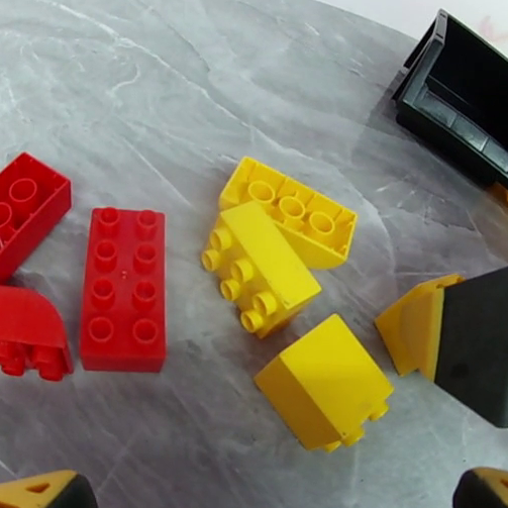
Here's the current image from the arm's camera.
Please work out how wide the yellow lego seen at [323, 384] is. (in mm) About 42 millimeters.
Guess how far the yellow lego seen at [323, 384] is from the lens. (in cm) About 15 centimeters.
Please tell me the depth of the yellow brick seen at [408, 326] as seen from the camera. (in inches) About 7 inches.
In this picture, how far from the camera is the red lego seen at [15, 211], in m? About 0.15 meters.
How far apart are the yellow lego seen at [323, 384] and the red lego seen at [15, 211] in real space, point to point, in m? About 0.14 meters.
